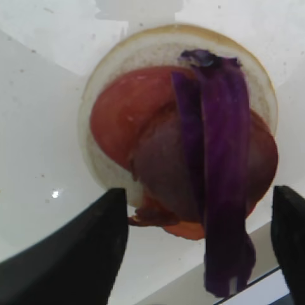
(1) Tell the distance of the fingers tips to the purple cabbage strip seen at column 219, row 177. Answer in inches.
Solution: 0.9
